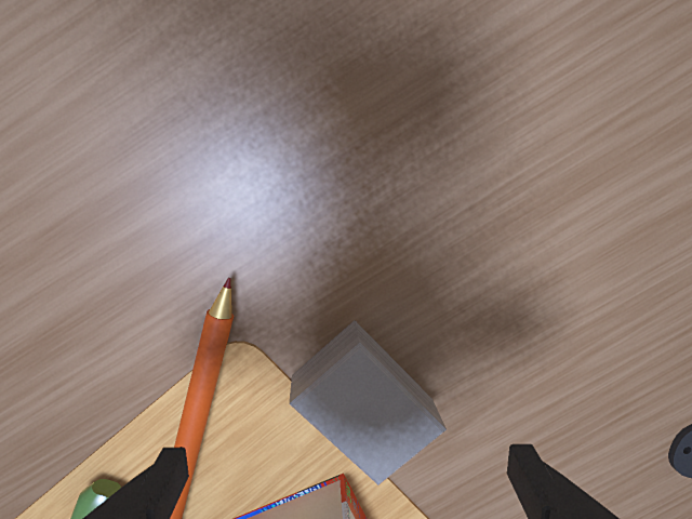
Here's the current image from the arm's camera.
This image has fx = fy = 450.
Along the camera's viewing axis, the block at (366, 403) is 0.169m out.
From the viewpoint of this photo, the pen at (203, 384) is 0.176m away.
In camera coordinates, the spot at pixel (90, 9) has a depth of 0.154m.
The spot at pixel (227, 81) lies at roughly 0.162m from the camera.
The depth of the spot at pixel (198, 36) is 0.158m.
From the pen at (203, 384) to the block at (366, 403) it is 0.063m.
The range from the camera to the spot at pixel (150, 404) is 0.189m.
The spot at pixel (664, 182) lies at roughly 0.182m from the camera.
